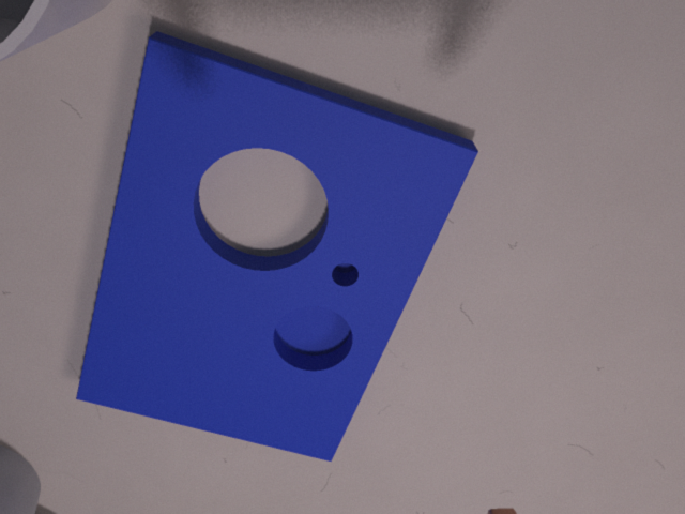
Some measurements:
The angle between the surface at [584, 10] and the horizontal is 0°.
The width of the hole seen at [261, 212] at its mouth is 5 cm.
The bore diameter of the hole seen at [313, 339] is 4 cm.
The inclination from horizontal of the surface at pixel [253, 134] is 0°.
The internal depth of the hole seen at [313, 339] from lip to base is 1 cm.
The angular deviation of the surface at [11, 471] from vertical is 9°.
